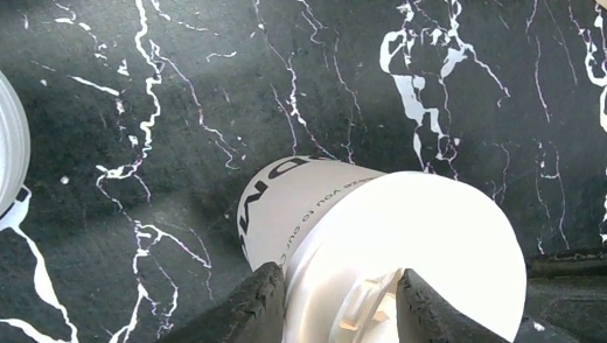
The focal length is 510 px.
The camera sees point (423, 166) at a depth of 28cm.
In this photo, of point (370, 337) and point (194, 128), the one closer to the camera is point (370, 337).
A string stretched from point (194, 128) to point (507, 98) would measure 18cm.
Point (227, 187) appears at a camera distance of 24cm.
Between point (507, 98) and point (88, 315), the more distant from the lens is point (507, 98).
Relative to the camera, point (11, 294) sits at a depth of 22cm.
